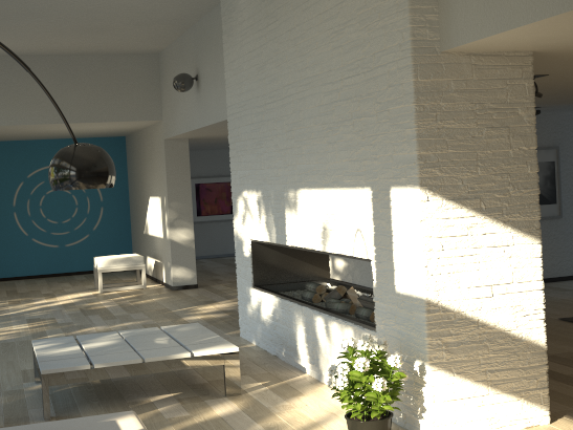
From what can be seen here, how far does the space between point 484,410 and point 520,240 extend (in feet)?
2.92

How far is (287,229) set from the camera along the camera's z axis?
668 centimetres

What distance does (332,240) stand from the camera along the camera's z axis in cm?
581

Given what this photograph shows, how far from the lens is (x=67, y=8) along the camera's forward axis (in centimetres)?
866

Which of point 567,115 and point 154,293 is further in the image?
point 154,293

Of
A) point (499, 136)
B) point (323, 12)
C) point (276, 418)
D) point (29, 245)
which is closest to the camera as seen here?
point (499, 136)

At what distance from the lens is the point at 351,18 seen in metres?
5.27

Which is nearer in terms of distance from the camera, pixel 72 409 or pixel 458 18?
pixel 458 18

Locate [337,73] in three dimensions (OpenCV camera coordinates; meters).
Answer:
(0.31, -0.84, 5.53)

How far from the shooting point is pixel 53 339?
6730 mm

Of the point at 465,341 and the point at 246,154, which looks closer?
the point at 465,341

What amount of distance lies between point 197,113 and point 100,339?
3.93 metres

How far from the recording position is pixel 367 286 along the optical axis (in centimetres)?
1079

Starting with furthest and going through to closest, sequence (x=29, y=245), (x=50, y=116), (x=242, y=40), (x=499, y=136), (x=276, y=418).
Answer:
(x=29, y=245) → (x=50, y=116) → (x=242, y=40) → (x=276, y=418) → (x=499, y=136)

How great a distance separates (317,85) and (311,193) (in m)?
0.72

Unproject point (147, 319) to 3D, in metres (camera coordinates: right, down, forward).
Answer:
(-1.43, 1.07, 9.60)

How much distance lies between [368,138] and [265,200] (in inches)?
83.5

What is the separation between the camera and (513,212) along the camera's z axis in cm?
477

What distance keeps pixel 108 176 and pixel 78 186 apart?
14 cm

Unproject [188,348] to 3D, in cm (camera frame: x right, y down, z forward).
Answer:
(-64, 87, 606)

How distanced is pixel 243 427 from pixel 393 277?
46.9 inches

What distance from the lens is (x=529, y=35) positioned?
4.19 meters

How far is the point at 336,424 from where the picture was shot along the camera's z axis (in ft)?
16.8
